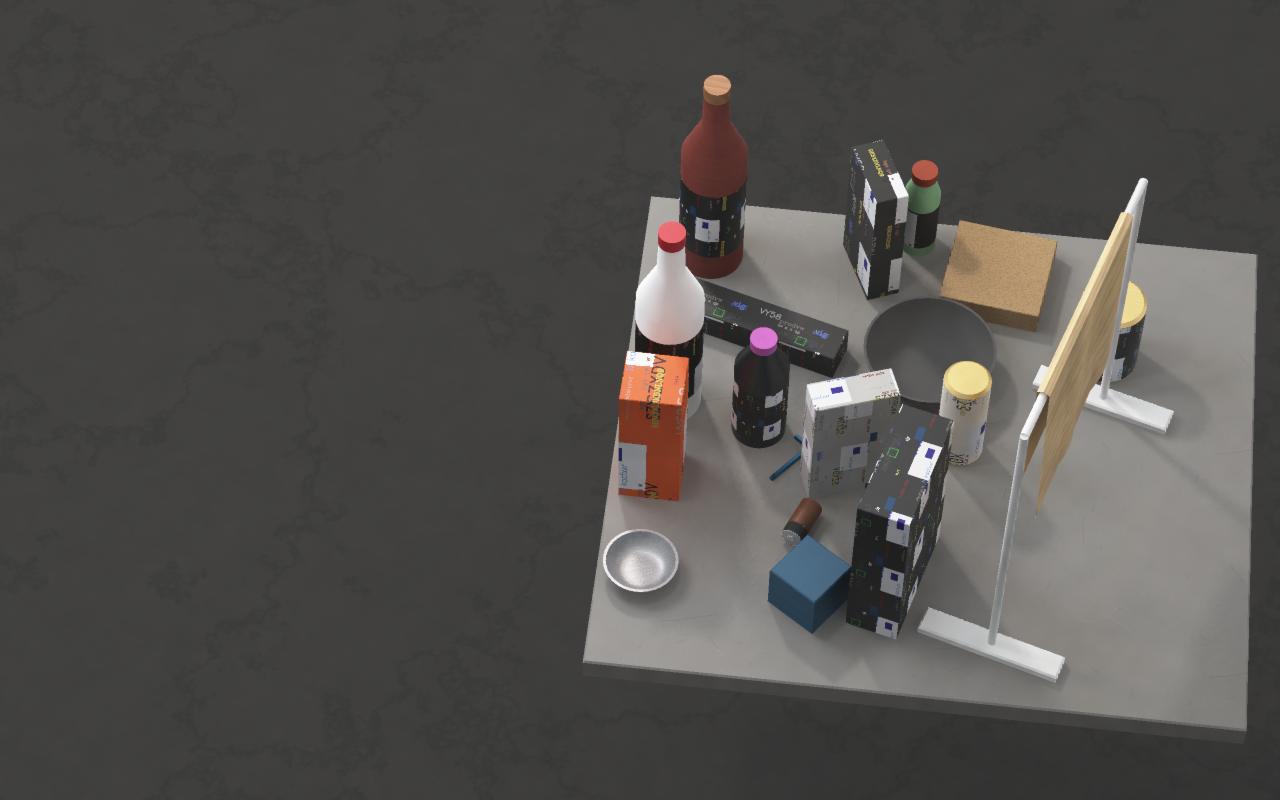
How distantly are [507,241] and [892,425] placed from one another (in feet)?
4.189

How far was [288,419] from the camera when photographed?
5.055 m

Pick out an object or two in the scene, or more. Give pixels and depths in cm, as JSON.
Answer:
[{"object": "can", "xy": [966, 409], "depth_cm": 409.4}]

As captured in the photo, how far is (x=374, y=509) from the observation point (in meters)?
4.969

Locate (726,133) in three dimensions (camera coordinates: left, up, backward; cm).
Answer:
(-9.7, 29.9, -416.5)

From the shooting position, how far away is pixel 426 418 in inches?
199.14

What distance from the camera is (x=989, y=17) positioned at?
18.036ft

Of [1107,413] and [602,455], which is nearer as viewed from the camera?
[1107,413]

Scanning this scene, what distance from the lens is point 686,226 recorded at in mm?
4283

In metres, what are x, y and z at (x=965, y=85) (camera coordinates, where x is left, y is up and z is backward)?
(-0.474, 0.458, -5.419)

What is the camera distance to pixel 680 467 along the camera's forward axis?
4116 millimetres

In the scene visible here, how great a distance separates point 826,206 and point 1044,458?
1.483 metres

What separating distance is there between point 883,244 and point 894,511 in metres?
0.468

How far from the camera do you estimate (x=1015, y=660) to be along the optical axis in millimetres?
4021

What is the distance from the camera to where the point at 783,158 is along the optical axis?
533.4cm

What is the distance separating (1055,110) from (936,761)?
1114mm

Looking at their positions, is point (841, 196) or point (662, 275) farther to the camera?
point (841, 196)

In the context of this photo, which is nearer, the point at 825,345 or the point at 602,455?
the point at 825,345
